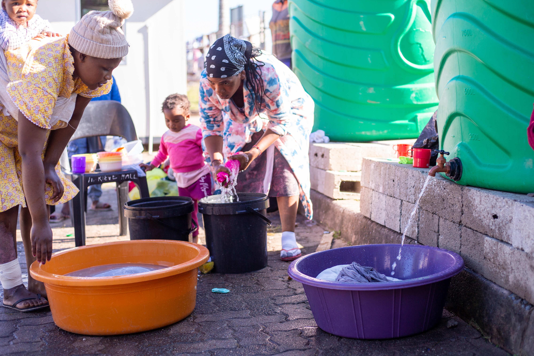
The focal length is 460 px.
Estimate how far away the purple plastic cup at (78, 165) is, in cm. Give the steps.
Opposite edges: (78, 156), (78, 173)
True size ≈ 13.9 cm
Apparent size = 173 - 156 = 17 px
Depth = focal length * true size / apparent size = 460 * 13.9 / 17 = 376.1 cm
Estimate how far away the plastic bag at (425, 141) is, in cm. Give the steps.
Opposite edges: (434, 112), (434, 165)
True size ≈ 36.0 cm
Apparent size = 165 - 112 = 53 px
Depth = focal length * true size / apparent size = 460 * 36.0 / 53 = 312.5 cm
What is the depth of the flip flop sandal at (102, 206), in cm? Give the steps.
Opposite edges: (90, 207), (111, 209)
True size ≈ 25.7 cm
Apparent size = sqrt((111 - 90)^2 + (209 - 207)^2) = 21 px
Depth = focal length * true size / apparent size = 460 * 25.7 / 21 = 563.0 cm
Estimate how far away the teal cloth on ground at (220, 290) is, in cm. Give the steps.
Opposite edges: (211, 290), (229, 291)
True size ≈ 11.4 cm
Apparent size = sqrt((229 - 211)^2 + (291 - 290)^2) = 18 px
Depth = focal length * true size / apparent size = 460 * 11.4 / 18 = 291.3 cm
